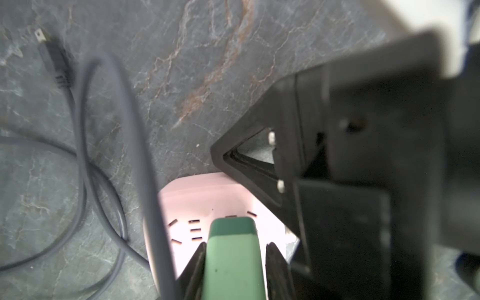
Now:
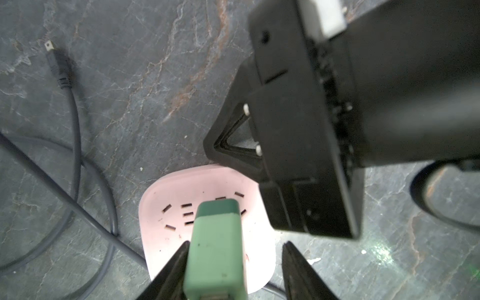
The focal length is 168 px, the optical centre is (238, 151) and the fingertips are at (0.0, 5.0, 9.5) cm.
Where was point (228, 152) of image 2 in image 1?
[239, 166]
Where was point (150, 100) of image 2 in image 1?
[158, 103]
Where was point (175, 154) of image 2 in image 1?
[186, 163]
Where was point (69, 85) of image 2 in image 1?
[67, 84]
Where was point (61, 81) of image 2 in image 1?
[57, 80]
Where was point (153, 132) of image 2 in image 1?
[162, 139]
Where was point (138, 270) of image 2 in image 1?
[148, 273]
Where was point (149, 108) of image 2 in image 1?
[157, 112]
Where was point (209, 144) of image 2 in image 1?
[220, 155]
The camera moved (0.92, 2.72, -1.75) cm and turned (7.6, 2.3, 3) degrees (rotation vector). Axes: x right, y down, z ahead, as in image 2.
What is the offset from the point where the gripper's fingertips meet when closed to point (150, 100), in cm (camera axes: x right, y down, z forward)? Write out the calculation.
In image 1: (158, 103)
Lens distortion: small
With the camera's turn undone = (158, 103) rotated by (-7.6, -2.3, -3) degrees = (150, 130)
Disparity in y = 130 - 100 = 30 px
Pixels from centre = 130 - 151 = -21 px
Depth = (focal length * move down - pixels from centre * move ahead) / disparity = (168 * 2.72 - (-21) * (-1.75)) / 30 = (456.96 - 36.75) / 30 = 420.21 / 30 = 14.0 cm
Right of the camera ~ -7.3 cm
Down from the camera ~ -4.0 cm
Offset = (right, down, depth) - fingertips = (-7.3, -4.0, 14.0) - (0.0, 5.0, 9.5) = (-7.3, -9.0, 4.5) cm
Would the fingertips close on that exact spot? no
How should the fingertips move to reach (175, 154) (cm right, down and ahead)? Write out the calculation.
In image 1: (186, 163)
Lens distortion: small
With the camera's turn undone = (186, 163) rotated by (-7.6, -2.3, -3) degrees = (179, 189)
Disparity in y = 189 - 154 = 35 px
Pixels from centre = 189 - 151 = 38 px
Depth = (focal length * move down - pixels from centre * move ahead) / disparity = (168 * 2.72 - 38 * (-1.75)) / 35 = (456.96 - (-66.5)) / 35 = 523.46 / 35 = 15.0 cm
Right of the camera = (x - centre x) * depth / focal length = (175 - 238) * 15.0 / 168 = -5.6 cm
Down from the camera = (y - centre y) * depth / focal length = (154 - 151) * 15.0 / 168 = 0.3 cm
Offset = (right, down, depth) - fingertips = (-5.6, 0.3, 15.0) - (0.0, 5.0, 9.5) = (-5.6, -4.7, 5.5) cm
Would the fingertips close on that exact spot? no
